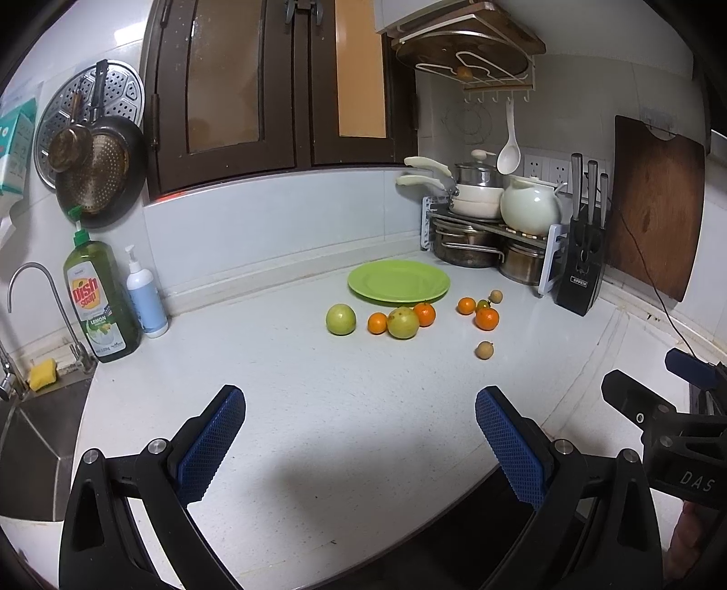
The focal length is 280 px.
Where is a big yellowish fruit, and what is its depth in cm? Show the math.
Pixel: (402, 322)
Edge pixels: (387, 327), (418, 319)
Apparent size = √((418 - 387)² + (327 - 319)²) = 32 px
Real size ≈ 5.0 cm
Distance = focal length · real size / apparent size = 280 · 5.0 / 32 = 43.8 cm
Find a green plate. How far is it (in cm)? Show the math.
Pixel: (392, 281)
Edge pixels: (348, 277), (450, 285)
Apparent size = √((450 - 348)² + (285 - 277)²) = 102 px
Real size ≈ 22.3 cm
Distance = focal length · real size / apparent size = 280 · 22.3 / 102 = 61.2 cm
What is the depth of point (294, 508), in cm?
20.2
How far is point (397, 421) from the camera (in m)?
0.30
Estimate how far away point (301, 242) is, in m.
0.65
